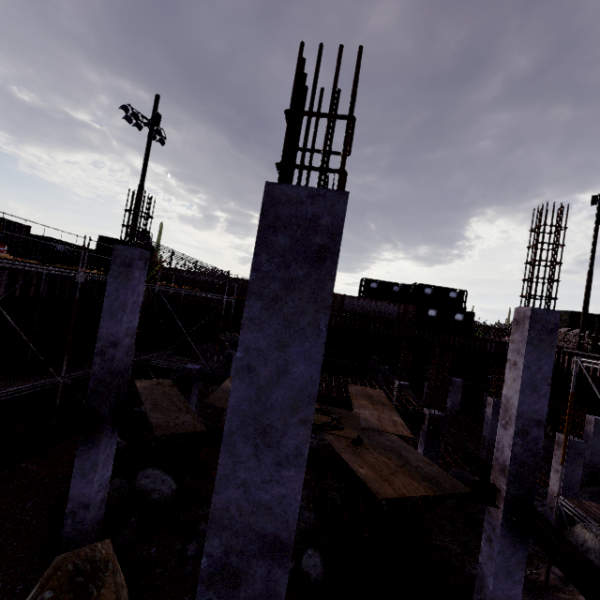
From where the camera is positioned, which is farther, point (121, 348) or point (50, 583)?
point (121, 348)

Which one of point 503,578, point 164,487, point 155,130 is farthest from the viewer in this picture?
point 155,130

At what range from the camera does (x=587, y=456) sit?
15.6m

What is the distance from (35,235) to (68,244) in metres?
2.56

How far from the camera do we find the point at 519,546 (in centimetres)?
646

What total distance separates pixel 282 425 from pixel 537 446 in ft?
23.9

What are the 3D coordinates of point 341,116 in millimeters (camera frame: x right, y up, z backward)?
(301, 1321, -2162)

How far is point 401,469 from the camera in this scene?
689 centimetres

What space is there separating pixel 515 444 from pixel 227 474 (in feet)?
23.4

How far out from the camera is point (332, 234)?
209cm

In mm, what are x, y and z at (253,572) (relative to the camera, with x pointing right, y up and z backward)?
(-316, -1855, -2043)

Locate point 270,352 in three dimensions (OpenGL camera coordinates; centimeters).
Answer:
(-21, -37, -210)

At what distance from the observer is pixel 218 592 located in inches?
81.0

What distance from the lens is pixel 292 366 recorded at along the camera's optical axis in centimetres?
208

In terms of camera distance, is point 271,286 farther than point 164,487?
No

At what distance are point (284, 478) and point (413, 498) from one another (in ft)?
40.8

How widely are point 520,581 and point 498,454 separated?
98.8 inches

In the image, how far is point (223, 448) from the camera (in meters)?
2.10

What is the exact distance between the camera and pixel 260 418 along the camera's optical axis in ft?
6.84

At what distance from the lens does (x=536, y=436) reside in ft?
21.4

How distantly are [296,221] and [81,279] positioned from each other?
12225 mm

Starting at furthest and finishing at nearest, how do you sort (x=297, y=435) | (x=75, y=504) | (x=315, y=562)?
(x=315, y=562) → (x=75, y=504) → (x=297, y=435)

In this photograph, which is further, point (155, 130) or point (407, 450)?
point (155, 130)
